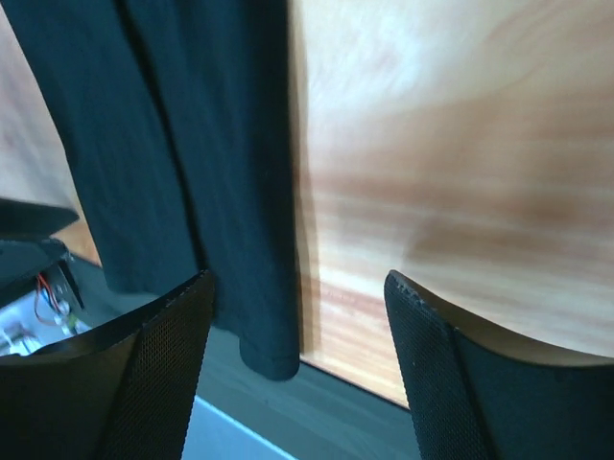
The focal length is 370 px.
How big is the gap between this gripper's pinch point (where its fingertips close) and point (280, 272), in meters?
0.034

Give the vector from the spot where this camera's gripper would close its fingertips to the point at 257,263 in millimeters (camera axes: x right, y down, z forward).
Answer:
(-21, -4, 30)

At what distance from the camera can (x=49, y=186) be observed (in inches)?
12.98

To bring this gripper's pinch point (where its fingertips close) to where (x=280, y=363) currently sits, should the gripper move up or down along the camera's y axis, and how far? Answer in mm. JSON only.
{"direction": "down", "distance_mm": 56}

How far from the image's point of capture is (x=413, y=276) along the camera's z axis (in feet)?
0.496

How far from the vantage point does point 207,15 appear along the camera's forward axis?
0.448ft

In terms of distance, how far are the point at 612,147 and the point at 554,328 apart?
65 millimetres

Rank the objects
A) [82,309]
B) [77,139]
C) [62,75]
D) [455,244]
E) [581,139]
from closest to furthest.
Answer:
[581,139] < [455,244] < [62,75] < [77,139] < [82,309]

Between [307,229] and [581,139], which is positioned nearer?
[581,139]

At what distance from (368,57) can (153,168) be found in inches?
5.43

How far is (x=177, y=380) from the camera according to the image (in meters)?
0.104

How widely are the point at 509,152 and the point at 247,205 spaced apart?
0.341 ft

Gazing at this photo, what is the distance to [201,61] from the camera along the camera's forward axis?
14.7cm

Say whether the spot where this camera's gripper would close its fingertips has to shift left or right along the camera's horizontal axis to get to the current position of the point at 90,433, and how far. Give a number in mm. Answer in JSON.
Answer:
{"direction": "left", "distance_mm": 36}

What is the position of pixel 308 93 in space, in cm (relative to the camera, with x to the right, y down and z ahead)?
(0.2, -5.0, 13.8)

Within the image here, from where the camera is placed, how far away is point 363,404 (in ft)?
0.695

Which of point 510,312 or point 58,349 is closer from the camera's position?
point 58,349

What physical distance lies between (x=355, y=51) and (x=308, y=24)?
2.0 centimetres

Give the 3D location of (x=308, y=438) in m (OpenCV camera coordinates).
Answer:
(0.004, 0.153, 0.268)

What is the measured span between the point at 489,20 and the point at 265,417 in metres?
0.296

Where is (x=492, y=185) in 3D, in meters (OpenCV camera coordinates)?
(0.060, -0.014, 0.117)

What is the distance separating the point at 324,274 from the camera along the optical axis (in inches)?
7.10

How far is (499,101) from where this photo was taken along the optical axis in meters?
0.104

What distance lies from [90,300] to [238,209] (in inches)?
12.74

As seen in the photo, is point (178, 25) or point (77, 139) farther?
point (77, 139)

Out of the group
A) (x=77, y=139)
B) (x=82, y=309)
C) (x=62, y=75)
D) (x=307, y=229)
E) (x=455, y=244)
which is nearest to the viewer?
(x=455, y=244)

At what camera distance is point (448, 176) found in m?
0.123
